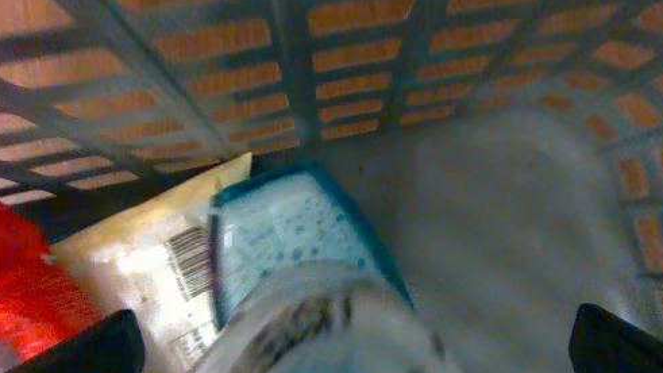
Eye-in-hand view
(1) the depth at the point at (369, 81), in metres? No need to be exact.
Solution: 0.15 metres.
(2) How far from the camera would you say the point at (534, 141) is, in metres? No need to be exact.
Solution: 0.21 metres.
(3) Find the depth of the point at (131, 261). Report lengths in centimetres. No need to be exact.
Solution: 18 centimetres.
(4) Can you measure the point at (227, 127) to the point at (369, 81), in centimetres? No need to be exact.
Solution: 5 centimetres.
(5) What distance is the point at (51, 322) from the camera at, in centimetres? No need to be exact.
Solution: 16 centimetres.
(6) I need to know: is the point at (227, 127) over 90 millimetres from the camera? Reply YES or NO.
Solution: YES.
